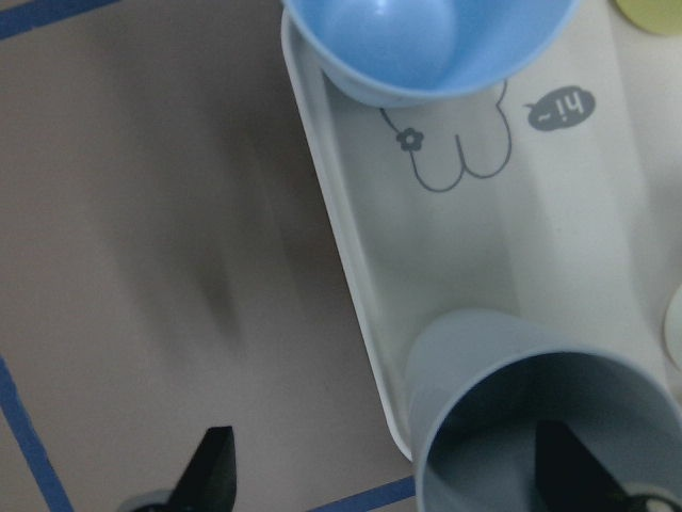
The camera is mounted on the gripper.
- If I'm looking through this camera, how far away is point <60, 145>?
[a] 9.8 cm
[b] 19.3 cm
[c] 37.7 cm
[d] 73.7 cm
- [b] 19.3 cm
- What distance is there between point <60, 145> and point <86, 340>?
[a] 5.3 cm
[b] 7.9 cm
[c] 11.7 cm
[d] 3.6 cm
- [b] 7.9 cm
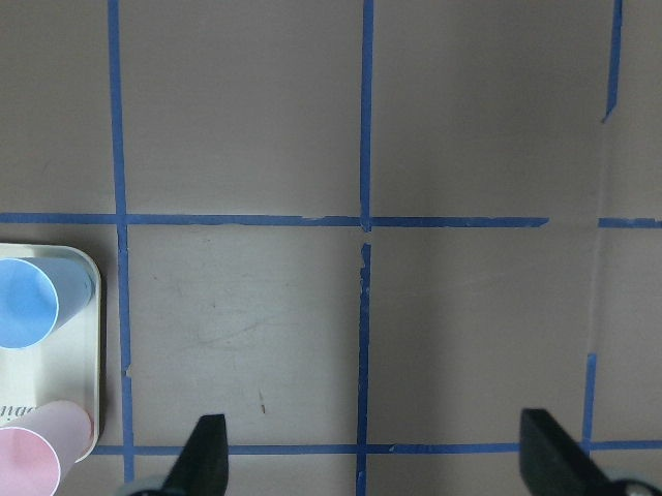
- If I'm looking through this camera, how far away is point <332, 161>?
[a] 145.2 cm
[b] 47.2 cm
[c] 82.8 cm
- [b] 47.2 cm
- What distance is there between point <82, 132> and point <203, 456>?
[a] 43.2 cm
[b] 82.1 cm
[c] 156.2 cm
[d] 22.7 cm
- [a] 43.2 cm
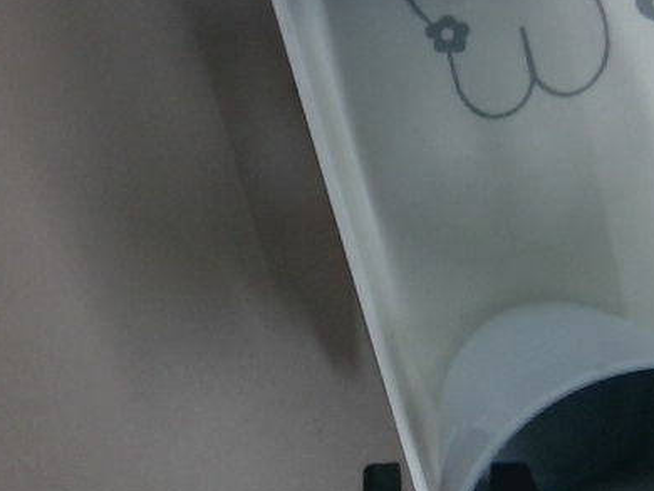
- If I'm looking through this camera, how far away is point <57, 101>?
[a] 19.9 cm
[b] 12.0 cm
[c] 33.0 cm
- [a] 19.9 cm
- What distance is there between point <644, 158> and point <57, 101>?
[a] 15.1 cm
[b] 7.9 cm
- [a] 15.1 cm
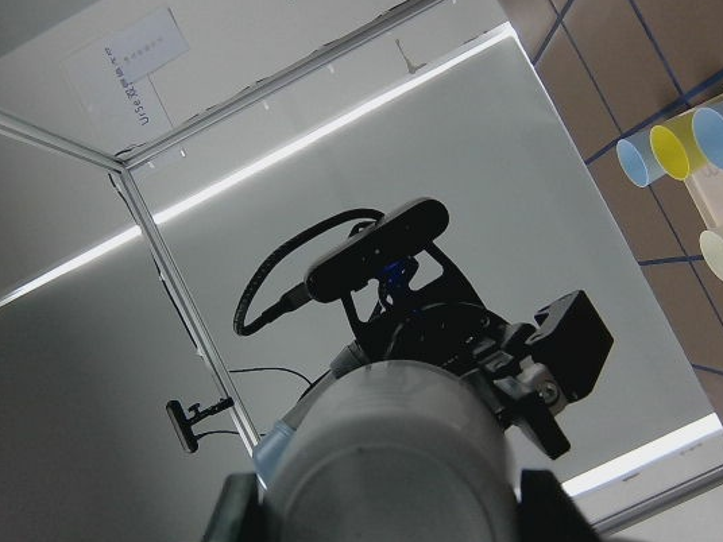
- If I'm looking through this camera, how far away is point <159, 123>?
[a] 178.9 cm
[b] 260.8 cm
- [b] 260.8 cm
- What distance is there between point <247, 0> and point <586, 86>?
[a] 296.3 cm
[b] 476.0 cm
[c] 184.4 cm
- [c] 184.4 cm
